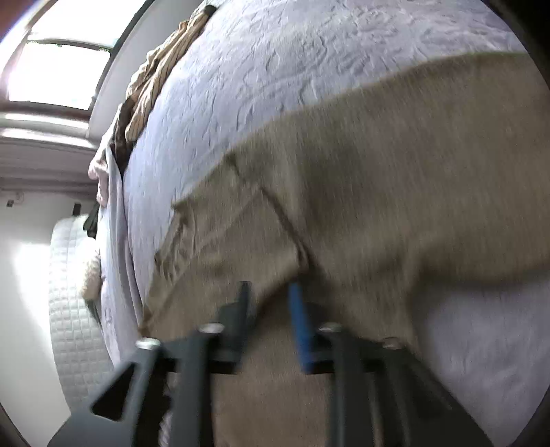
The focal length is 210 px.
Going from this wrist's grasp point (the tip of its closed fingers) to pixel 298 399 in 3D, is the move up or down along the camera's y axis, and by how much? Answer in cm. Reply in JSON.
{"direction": "down", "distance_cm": 9.3}

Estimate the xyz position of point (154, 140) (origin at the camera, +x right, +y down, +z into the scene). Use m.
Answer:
(-0.281, -0.225, 0.417)

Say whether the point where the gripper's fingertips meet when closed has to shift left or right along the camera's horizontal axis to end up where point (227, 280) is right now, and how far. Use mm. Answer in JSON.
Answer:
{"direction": "left", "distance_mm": 43}

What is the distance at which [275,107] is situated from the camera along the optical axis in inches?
6.75

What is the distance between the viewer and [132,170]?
0.57 metres

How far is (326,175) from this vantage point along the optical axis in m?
0.13

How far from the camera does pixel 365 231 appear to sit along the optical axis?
0.11m

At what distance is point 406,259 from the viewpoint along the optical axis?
93 mm

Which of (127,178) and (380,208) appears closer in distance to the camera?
(380,208)

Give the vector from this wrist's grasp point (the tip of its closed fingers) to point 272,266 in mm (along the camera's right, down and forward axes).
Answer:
(0, -12, 30)

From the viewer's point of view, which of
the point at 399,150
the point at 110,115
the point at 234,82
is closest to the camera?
the point at 399,150

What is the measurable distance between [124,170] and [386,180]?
0.93 metres

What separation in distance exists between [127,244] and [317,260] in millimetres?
568

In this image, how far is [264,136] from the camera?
0.17 meters

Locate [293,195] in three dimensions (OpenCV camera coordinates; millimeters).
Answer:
(16, -27, 148)

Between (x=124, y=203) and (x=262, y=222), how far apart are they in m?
0.64

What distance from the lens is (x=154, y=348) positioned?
65mm

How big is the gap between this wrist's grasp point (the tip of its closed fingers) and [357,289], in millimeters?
52

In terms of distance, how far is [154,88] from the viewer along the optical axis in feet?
1.67

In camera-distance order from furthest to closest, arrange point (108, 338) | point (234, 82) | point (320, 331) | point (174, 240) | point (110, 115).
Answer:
point (110, 115)
point (108, 338)
point (174, 240)
point (234, 82)
point (320, 331)

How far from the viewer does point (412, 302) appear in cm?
9.0

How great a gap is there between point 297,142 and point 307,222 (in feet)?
0.19

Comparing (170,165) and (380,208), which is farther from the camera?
(170,165)

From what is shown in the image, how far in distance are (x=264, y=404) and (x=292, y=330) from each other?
0.300 ft

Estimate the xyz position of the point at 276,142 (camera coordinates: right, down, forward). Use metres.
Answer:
(0.004, -0.072, 0.156)

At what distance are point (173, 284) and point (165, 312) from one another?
6.8 cm

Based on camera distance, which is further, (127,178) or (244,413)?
(127,178)
